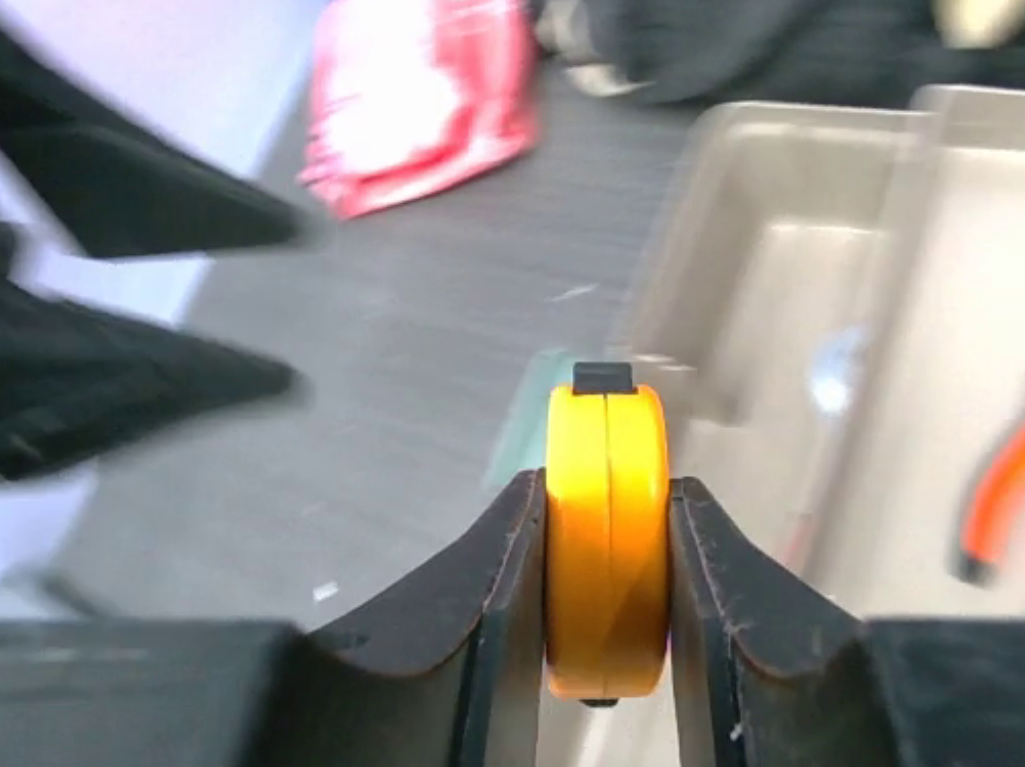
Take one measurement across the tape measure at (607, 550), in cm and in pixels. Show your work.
Real size ≈ 5.7 cm
Edges: (607, 363), (607, 700)
Size in pixels = 700 - 363 = 337 px
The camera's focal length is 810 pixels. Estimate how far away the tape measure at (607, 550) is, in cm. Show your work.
Distance from the camera = focal length · real size / size in pixels = 810 · 5.7 / 337 = 13.7 cm
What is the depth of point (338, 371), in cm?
67.2
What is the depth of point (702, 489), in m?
0.133
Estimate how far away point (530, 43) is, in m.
0.677
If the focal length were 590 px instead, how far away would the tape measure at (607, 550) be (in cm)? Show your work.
Distance from the camera = focal length · real size / size in pixels = 590 · 5.7 / 337 = 10.0 cm
